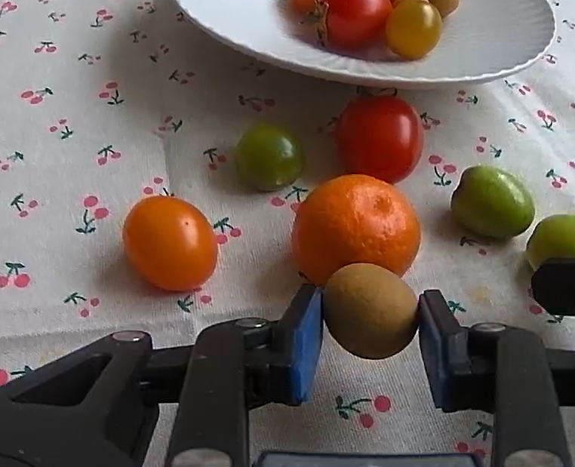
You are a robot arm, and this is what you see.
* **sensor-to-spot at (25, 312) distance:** 7.2 inches
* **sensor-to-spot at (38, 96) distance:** 10.1 inches
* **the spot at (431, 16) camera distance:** 10.2 inches
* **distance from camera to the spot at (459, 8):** 11.8 inches
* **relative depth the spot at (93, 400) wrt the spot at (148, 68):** -7.9 inches
